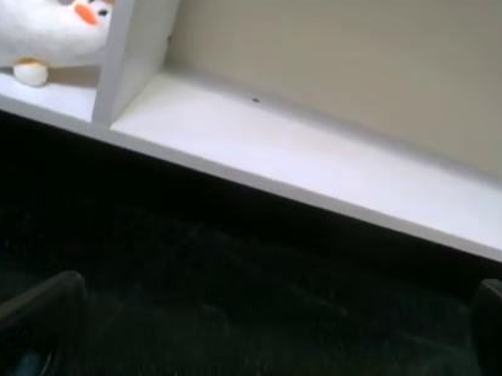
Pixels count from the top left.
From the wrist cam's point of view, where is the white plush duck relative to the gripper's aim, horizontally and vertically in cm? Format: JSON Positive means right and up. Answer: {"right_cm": -20.2, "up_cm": 2.1}
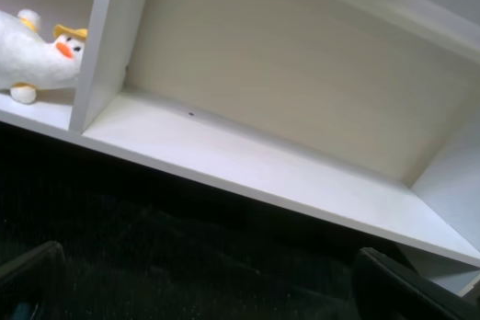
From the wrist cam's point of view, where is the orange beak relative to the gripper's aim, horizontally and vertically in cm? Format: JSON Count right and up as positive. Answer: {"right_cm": -15.8, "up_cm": 2.9}
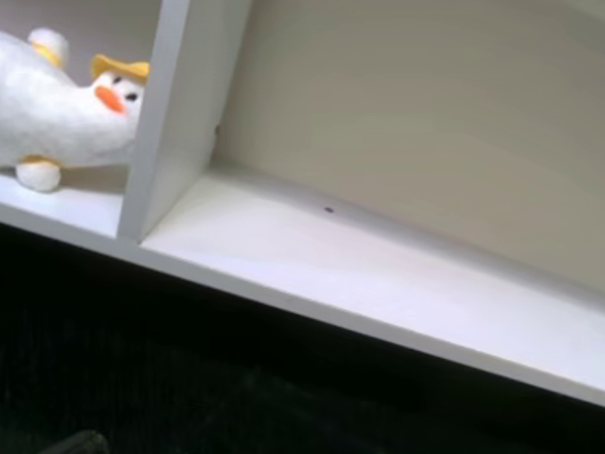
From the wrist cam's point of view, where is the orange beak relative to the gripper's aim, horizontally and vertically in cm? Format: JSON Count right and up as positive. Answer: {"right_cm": -15.8, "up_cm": 3.0}
